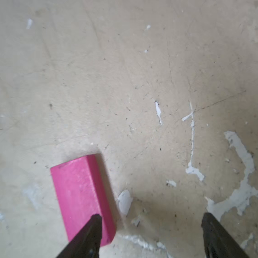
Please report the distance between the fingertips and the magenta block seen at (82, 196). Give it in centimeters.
5
